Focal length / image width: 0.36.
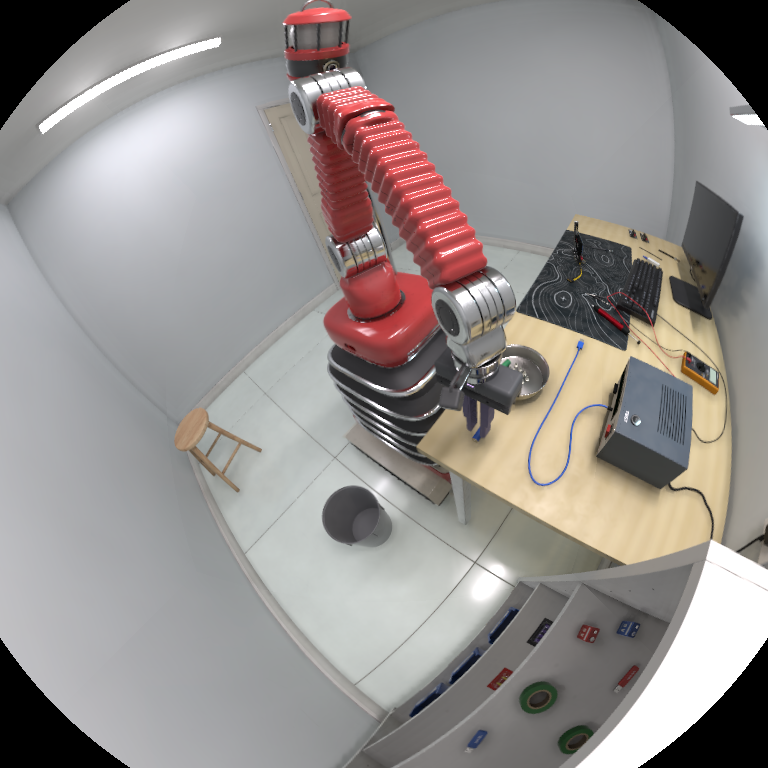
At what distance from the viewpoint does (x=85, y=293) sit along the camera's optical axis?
3.410ft

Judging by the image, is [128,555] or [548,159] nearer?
[128,555]

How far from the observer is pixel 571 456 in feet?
1.43

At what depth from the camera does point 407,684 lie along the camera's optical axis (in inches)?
25.20

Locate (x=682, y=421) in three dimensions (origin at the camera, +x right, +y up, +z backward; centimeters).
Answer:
(54.1, -6.8, -28.9)

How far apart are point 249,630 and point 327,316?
1201 mm

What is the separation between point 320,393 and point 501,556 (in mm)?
1443

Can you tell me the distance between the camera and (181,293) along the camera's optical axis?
1646mm

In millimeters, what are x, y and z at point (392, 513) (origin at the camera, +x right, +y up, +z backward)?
(39, -600, -1191)

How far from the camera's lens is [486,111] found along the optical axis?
56.63 inches

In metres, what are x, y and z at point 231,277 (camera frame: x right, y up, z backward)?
(-1.240, 0.866, -1.907)

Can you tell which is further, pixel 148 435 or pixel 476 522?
pixel 148 435

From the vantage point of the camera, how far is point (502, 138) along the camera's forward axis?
1.58 m

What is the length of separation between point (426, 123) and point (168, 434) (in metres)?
3.59

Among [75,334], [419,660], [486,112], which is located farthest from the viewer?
[486,112]

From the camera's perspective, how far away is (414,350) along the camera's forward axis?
2.454 feet

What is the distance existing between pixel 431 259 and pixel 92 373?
6.411 ft

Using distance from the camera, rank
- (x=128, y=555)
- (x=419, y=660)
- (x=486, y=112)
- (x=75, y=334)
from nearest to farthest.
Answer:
(x=128, y=555)
(x=419, y=660)
(x=75, y=334)
(x=486, y=112)

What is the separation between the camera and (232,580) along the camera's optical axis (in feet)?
2.96

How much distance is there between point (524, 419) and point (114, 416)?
6.125 ft

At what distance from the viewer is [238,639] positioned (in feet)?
1.88

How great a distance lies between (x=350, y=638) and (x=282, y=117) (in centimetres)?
352.2

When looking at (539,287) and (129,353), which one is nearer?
(539,287)
